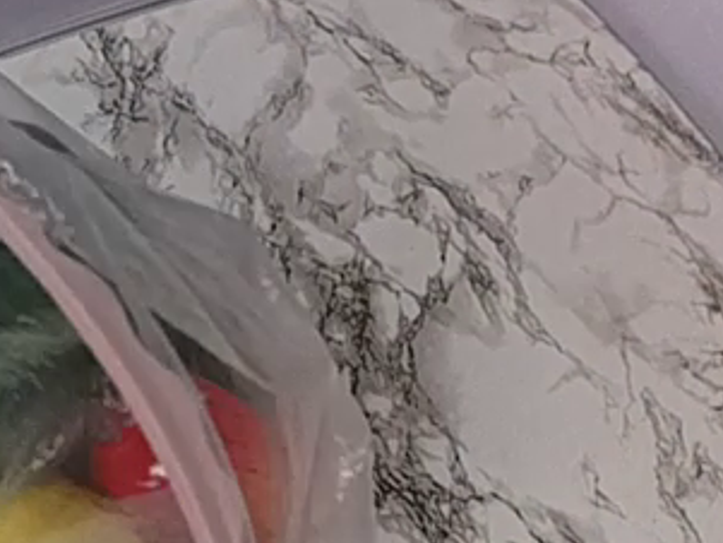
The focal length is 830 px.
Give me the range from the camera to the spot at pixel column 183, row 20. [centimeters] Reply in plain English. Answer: Looks like 57.6 cm.
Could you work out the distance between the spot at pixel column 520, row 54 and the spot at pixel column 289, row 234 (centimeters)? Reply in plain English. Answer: About 22.9 cm apart.
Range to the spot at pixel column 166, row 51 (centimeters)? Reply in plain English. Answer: About 55.6 cm from the camera.
